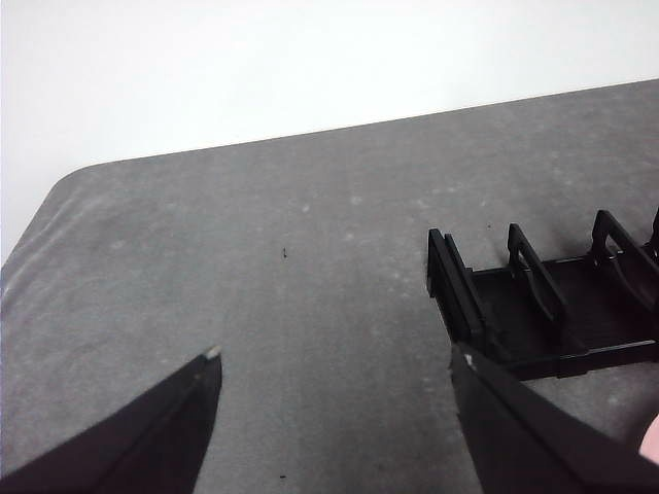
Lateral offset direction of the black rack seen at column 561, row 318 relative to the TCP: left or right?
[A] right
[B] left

A

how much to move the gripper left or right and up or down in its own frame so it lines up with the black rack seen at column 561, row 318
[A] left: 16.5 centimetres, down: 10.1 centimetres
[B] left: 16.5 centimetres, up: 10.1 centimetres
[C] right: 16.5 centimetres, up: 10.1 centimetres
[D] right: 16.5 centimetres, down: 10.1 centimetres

D

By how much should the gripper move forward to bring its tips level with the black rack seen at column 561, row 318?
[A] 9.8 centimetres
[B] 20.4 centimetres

B

